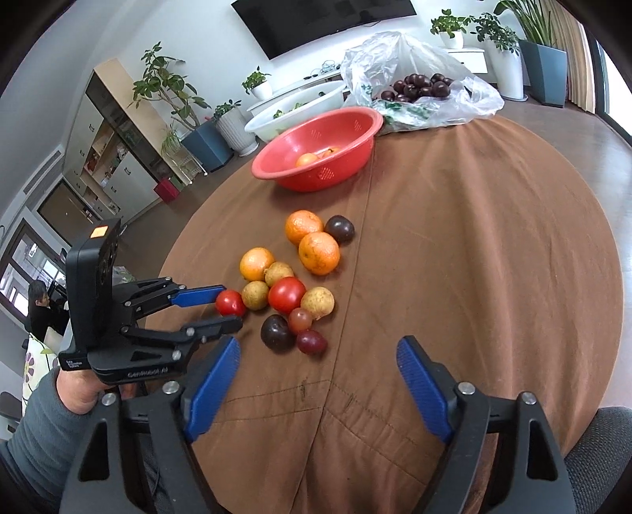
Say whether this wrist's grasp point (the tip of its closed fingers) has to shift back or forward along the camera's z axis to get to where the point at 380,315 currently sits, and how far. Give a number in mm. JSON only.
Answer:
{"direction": "forward", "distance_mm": 45}

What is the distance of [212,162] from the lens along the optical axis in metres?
2.274

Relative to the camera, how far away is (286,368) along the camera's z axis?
0.592ft

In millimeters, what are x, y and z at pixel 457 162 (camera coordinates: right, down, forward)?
(164, -130, 226)

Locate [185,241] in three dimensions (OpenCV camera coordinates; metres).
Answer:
(-0.255, -0.063, 0.419)

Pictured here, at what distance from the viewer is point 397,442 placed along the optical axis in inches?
4.57

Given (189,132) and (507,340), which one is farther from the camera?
(189,132)

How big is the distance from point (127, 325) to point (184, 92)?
275.4 cm

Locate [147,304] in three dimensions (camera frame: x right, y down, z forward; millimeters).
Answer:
(-166, 30, 194)

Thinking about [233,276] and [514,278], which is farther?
[233,276]

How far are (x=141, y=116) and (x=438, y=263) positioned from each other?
3404mm

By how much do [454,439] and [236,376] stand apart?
190 mm

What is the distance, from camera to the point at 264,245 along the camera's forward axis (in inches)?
11.31

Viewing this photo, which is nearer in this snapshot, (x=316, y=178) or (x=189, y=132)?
(x=316, y=178)

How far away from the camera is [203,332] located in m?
0.185

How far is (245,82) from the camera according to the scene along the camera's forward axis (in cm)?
157.1

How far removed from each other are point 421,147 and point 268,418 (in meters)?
0.356

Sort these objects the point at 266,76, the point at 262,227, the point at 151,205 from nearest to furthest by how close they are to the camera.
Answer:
1. the point at 262,227
2. the point at 266,76
3. the point at 151,205

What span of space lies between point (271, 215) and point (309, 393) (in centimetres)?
23.9

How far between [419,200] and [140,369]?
28.7 centimetres

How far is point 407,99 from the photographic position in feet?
1.006

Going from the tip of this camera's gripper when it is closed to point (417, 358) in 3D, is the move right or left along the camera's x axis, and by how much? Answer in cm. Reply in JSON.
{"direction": "right", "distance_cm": 3.9}

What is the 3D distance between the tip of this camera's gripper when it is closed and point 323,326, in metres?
0.061

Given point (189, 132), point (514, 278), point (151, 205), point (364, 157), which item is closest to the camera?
point (514, 278)

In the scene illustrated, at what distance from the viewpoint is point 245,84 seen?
1569 millimetres

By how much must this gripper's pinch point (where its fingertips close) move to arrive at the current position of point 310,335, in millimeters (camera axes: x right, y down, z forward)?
(-6, 6, 35)

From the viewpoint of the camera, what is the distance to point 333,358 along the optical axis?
17.0cm
